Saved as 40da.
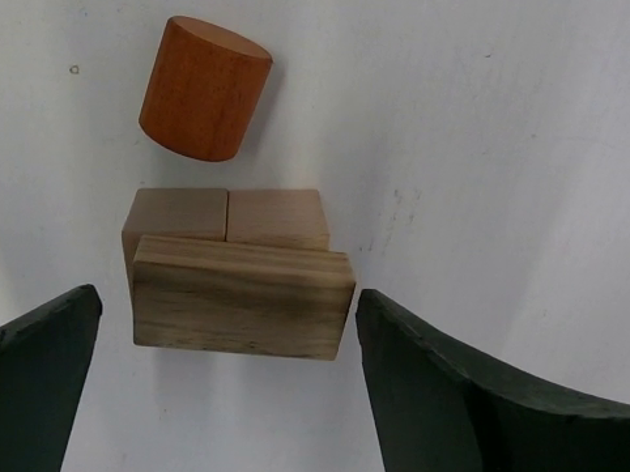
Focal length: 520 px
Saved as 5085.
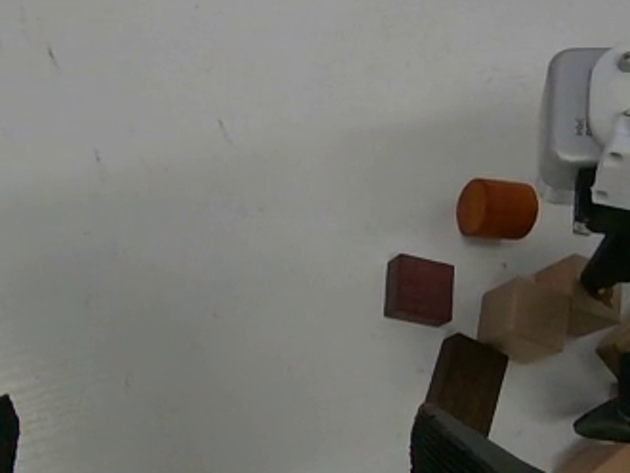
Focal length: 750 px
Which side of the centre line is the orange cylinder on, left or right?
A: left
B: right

B

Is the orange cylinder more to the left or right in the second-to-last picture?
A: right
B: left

B

